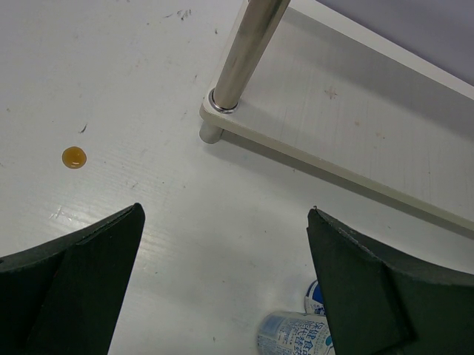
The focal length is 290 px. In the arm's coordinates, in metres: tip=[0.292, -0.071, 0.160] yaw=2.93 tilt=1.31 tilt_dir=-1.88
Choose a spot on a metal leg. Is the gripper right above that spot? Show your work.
Metal leg: pixel (209, 133)
Spot straight below the gripper: (180, 256)
Offset right in the picture ≈ 0.017 m
Offset up in the picture ≈ 0.129 m
Picture right, in the arm's axes = (cos(yaw), sin(yaw)) = (cos(2.93), sin(2.93)) = (-0.978, 0.210)
Picture up, in the arm's axes = (-sin(yaw), cos(yaw)) = (-0.210, -0.978)
Move = offset right * picture right + offset up * picture up = 0.017 * (-0.978, 0.210) + 0.129 * (-0.210, -0.978) = (-0.044, -0.123) m
New position = tip + move = (0.292, -0.071) + (-0.044, -0.123) = (0.248, -0.194) m
Length of the move = sqrt((-0.044)^2 + (-0.123)^2) = 0.131 m
Lined up (within 0.02 m)? 0.131 >= 0.02, so no
